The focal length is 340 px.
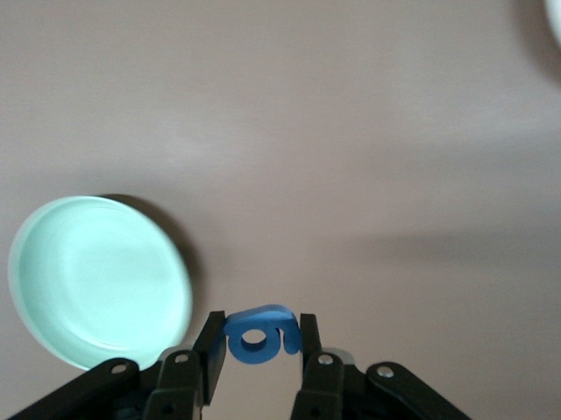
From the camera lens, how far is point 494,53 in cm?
29.0

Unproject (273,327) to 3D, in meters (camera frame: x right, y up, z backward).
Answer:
(-0.005, -0.051, -0.151)

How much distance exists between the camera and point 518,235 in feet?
1.033

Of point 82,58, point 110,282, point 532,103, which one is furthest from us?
point 110,282

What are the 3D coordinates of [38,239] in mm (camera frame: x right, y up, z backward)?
(-265, -28, -364)

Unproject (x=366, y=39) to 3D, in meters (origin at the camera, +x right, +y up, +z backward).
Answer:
(0.075, 0.155, -0.301)

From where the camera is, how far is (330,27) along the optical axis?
0.994 ft

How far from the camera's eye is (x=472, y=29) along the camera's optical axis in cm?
28.9

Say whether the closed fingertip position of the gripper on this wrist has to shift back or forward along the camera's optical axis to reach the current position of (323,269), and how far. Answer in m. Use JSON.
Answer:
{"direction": "forward", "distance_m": 0.181}

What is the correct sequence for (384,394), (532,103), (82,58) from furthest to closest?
(82,58)
(532,103)
(384,394)

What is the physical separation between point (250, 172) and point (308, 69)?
111 millimetres

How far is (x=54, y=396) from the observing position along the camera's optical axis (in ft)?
0.316

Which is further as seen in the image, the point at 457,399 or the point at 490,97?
the point at 457,399

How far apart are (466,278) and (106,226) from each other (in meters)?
0.372

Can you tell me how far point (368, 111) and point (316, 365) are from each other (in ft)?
0.834

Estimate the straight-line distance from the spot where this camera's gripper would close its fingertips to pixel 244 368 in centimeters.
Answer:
24.4

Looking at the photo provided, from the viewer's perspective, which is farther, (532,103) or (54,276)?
(54,276)

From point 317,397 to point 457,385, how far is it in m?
0.336

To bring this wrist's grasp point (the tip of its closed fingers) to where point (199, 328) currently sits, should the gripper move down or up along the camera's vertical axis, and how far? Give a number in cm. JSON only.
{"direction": "down", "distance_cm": 6.6}

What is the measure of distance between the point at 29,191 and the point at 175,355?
0.360 m

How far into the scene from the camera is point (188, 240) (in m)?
0.358

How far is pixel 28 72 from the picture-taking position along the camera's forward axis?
0.347 m

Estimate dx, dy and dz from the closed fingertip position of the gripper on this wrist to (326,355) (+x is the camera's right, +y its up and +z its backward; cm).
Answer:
(2.6, 1.2, 4.5)

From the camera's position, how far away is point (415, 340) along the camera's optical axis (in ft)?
1.138

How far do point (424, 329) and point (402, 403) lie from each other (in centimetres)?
27.9

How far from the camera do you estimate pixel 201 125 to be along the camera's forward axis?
0.334m

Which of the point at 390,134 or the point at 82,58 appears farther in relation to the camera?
the point at 82,58
